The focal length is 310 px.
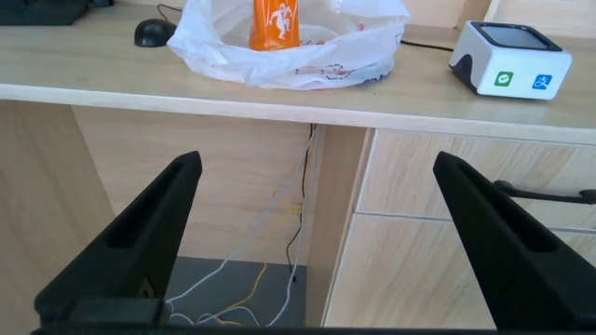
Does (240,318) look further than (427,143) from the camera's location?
Yes

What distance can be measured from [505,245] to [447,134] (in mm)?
285

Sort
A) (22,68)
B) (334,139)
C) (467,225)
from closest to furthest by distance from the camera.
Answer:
(467,225) < (22,68) < (334,139)

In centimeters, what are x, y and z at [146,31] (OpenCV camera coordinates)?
(-22.3, -21.7, 45.3)

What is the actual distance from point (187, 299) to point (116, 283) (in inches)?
45.61

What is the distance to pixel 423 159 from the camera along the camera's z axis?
36.5cm

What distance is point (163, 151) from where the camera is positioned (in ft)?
3.021

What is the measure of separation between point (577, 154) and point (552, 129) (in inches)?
2.29

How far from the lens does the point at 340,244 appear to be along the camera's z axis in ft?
1.532

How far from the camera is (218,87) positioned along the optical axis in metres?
0.357

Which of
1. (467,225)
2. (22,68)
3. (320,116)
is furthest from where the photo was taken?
(22,68)

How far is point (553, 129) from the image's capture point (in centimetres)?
33.0

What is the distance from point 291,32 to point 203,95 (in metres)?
0.140

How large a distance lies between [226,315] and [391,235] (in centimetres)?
83.3

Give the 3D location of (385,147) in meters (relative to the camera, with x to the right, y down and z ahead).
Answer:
(0.105, -0.033, 0.356)

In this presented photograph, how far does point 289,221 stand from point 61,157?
692 mm

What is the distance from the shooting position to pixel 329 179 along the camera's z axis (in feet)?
2.156

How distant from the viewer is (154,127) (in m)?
0.869

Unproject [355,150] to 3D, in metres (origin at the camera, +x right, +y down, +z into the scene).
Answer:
(0.081, -0.034, 0.412)

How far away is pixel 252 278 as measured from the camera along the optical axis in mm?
1142

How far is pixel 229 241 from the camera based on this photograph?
1160 millimetres

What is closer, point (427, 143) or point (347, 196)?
point (427, 143)

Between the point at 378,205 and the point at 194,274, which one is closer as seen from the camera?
the point at 378,205
